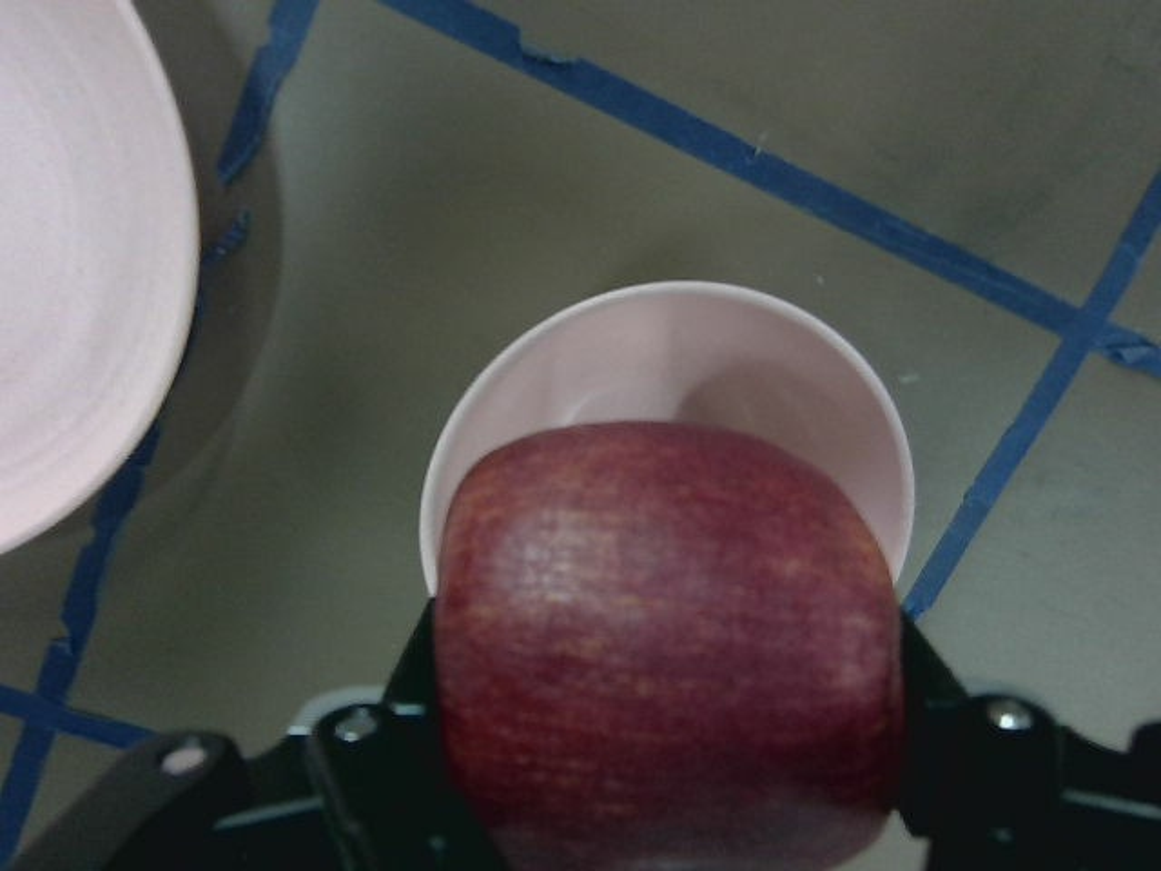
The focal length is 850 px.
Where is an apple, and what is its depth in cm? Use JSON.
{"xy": [666, 612], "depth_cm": 10.6}
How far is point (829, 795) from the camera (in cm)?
10.9
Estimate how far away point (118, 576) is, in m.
0.254
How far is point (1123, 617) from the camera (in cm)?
28.8
